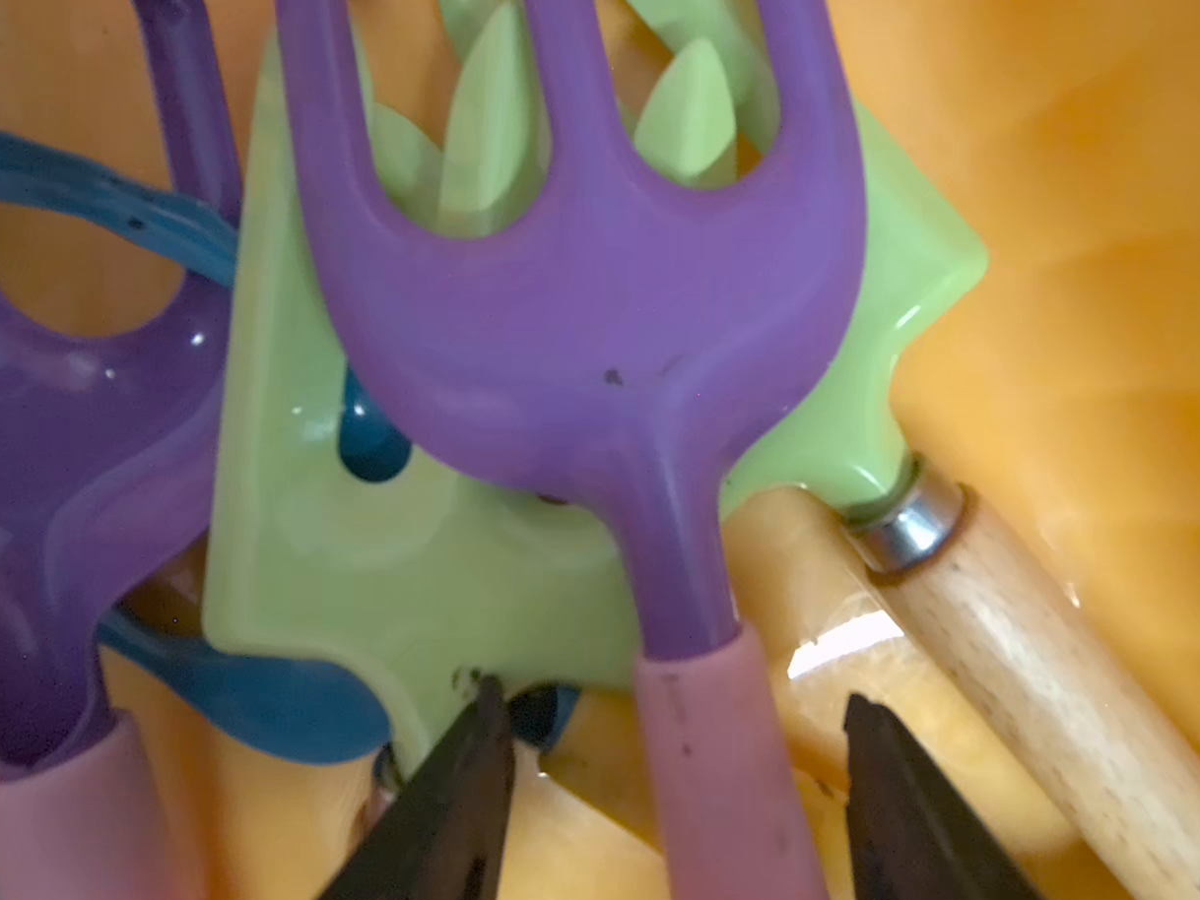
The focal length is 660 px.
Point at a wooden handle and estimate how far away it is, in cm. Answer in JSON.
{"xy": [987, 613], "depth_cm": 10.0}
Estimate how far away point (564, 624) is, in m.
0.093
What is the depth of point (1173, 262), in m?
0.091
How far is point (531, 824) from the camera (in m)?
0.116
